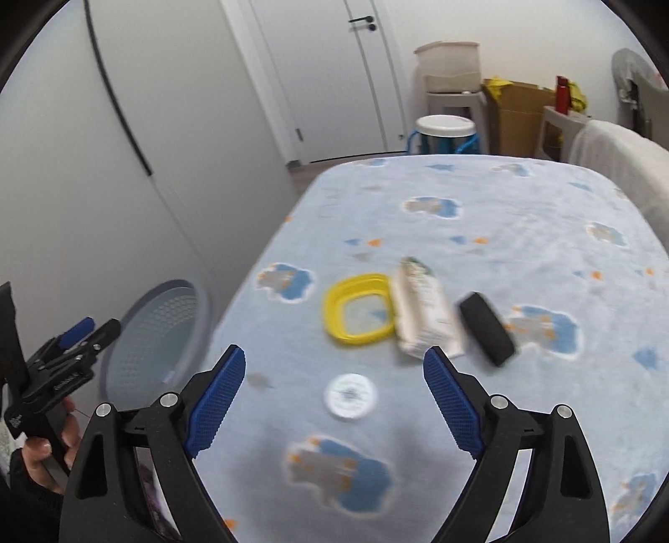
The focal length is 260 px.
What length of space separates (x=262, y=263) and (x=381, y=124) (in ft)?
5.27

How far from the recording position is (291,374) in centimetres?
22.4

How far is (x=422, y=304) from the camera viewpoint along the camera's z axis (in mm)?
188

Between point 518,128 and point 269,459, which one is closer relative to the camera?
point 269,459

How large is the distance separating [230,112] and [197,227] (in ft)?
1.27

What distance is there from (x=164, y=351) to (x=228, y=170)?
535 millimetres

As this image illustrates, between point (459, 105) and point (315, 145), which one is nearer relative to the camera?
point (459, 105)

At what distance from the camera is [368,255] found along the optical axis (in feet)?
1.01

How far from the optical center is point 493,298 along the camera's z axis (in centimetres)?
21.8

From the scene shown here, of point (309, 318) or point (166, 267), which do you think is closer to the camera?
point (309, 318)

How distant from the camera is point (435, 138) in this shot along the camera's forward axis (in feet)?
2.95

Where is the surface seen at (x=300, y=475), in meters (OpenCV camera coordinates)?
(-0.027, 0.152, 0.156)

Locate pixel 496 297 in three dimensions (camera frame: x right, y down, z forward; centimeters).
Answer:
(16.0, 1.7, 21.7)

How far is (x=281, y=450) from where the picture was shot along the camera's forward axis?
17.4cm

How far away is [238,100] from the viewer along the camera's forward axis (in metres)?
0.64

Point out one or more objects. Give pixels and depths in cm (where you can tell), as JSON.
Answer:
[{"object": "light-blue cloth", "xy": [481, 217], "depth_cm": 30.2}, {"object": "black band", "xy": [487, 334]}, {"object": "white round cap", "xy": [350, 396], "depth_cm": 18.5}, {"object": "basket", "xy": [155, 334], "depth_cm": 40.3}, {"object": "covered chair", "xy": [619, 150]}, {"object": "flattened carton", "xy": [422, 313], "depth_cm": 18.3}]

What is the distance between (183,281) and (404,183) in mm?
402

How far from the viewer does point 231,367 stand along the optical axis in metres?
0.10
